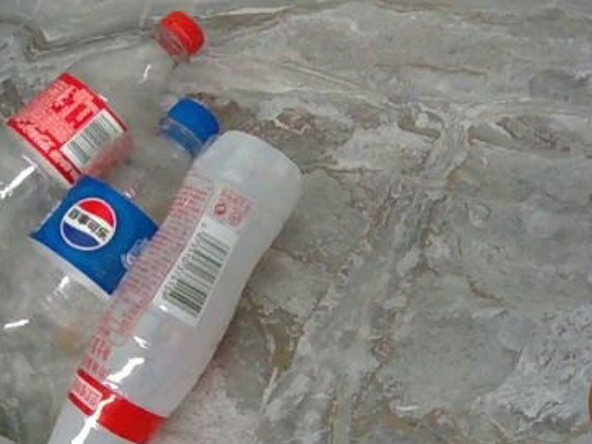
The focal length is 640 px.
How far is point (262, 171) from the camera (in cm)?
30.2
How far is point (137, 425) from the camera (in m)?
0.27
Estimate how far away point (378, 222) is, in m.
0.34
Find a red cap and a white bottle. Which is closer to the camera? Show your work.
Red cap: at (179, 23), depth ≈ 40.2 cm
White bottle: at (168, 313), depth ≈ 27.5 cm
Comparison: 27.5 < 40.2
Answer: white bottle
